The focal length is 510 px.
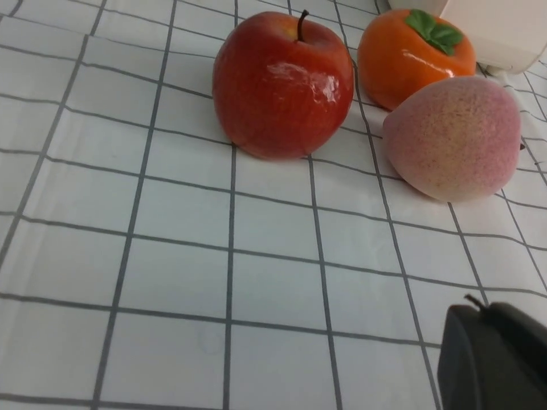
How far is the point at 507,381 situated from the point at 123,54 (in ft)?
0.986

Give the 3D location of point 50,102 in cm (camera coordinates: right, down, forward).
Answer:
(-11.6, -5.3, 27.1)

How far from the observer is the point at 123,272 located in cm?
21.3

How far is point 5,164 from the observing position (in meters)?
0.235

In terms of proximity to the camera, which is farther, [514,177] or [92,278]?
[514,177]

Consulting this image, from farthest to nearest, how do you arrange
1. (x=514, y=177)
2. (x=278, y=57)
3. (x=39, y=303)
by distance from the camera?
(x=514, y=177) → (x=278, y=57) → (x=39, y=303)

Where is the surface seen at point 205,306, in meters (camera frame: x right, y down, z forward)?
(-0.028, 0.042, 0.214)

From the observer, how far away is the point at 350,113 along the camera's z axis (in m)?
0.360

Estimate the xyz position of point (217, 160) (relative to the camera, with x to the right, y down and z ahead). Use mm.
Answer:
(-30, -24, 280)

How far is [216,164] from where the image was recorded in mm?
278

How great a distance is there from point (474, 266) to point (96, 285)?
0.197 metres

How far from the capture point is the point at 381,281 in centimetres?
25.5

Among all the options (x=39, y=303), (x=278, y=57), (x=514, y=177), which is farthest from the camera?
(x=514, y=177)

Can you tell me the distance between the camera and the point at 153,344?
19.7 centimetres

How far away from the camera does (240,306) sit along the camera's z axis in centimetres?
21.9

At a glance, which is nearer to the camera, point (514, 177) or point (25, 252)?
point (25, 252)

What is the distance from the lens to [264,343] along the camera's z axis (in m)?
0.211

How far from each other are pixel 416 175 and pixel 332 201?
0.053 meters

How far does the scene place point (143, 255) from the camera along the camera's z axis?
0.732 ft

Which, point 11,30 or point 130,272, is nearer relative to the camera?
point 130,272

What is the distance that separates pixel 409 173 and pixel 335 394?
0.474ft

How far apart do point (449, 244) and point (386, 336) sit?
85mm

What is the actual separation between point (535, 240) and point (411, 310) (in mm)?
123
